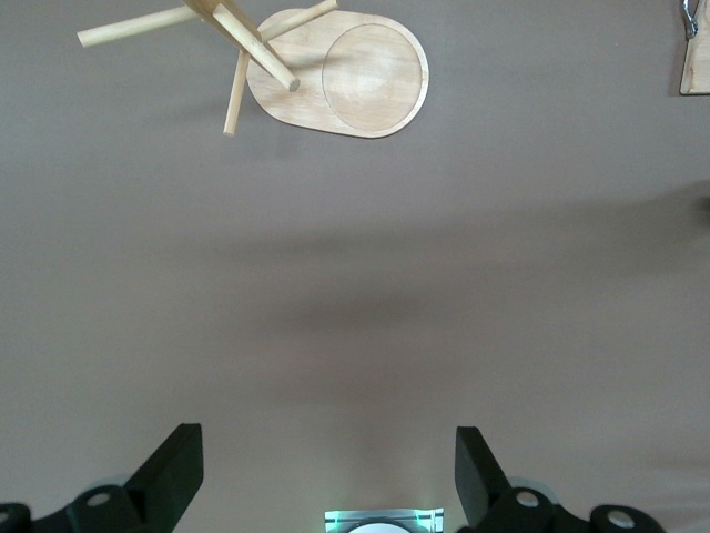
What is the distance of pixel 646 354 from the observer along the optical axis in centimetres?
62.2

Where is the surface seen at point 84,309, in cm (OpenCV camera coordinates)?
(-38.4, 5.3, 59.8)

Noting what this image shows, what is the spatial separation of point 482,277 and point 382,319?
149 mm

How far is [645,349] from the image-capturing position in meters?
0.620

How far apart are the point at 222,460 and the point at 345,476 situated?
19.5 cm

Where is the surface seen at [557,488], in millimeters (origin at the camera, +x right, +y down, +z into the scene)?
(319, 348, 683)

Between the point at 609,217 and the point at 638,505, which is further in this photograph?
the point at 638,505

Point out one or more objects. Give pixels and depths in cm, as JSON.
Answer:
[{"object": "rack", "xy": [334, 72], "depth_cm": 50.9}]

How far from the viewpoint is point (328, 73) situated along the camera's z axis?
51.0cm

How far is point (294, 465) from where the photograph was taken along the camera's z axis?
672 millimetres

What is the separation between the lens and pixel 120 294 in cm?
59.3

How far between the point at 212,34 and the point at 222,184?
6.91 inches

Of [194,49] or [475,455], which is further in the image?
[194,49]

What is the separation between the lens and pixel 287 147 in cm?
54.1

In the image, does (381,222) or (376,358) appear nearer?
(381,222)

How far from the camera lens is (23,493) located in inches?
26.91

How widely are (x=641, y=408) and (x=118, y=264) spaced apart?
2.590 ft

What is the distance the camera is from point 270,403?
2.104 ft
